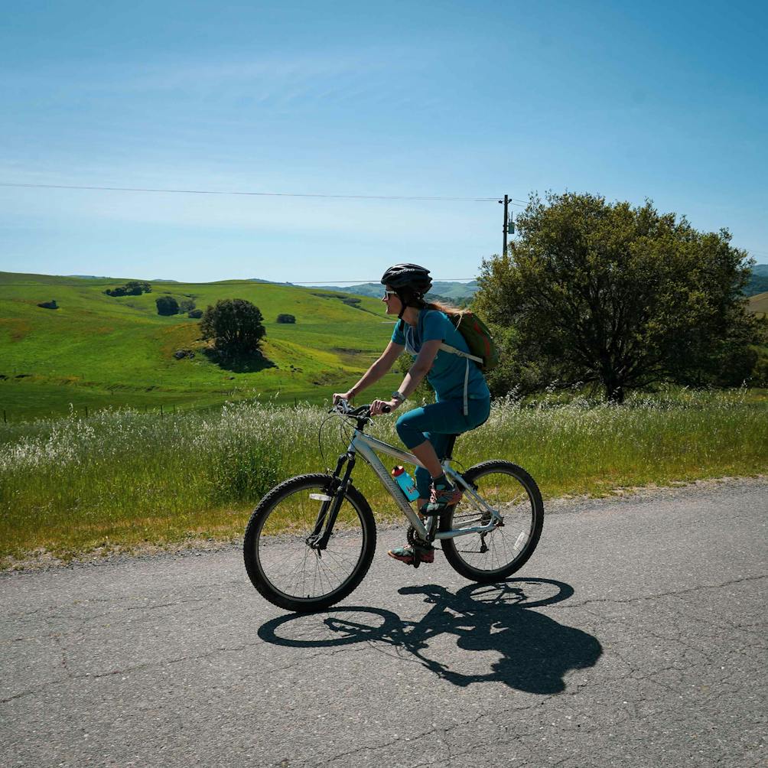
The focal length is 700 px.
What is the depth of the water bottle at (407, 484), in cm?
471.5
